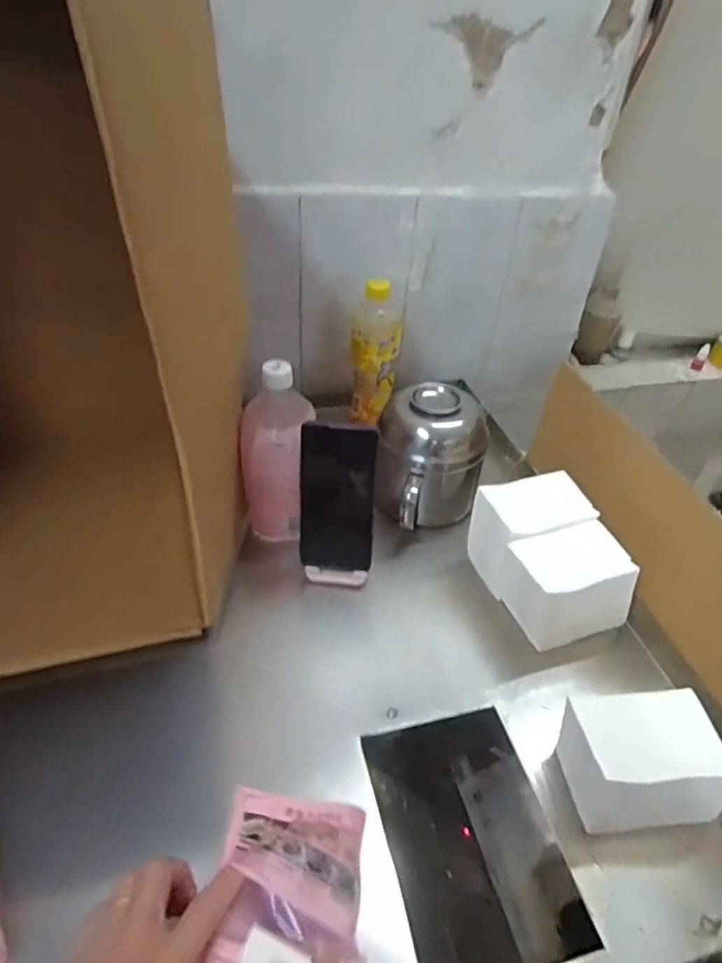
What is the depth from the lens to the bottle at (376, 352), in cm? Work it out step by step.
Opposite edges: (381, 278), (368, 426)
Physical size parallel to the image plane ≈ 20.0 cm
Size in the image = √((381 - 368)² + (426 - 278)²) = 149 px
Focal length ≈ 550 px
Distance from the camera = focal length × physical size / size in the image = 550 × 20.0 / 149 = 73.8 cm
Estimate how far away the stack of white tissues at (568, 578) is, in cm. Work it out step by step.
Opposite edges: (504, 605), (633, 562)
Physical size parallel to the image plane ≈ 13.5 cm
Size in the image = √((633 - 504)² + (605 - 562)²) = 136 px
Distance from the camera = focal length × physical size / size in the image = 550 × 13.5 / 136 = 54.6 cm
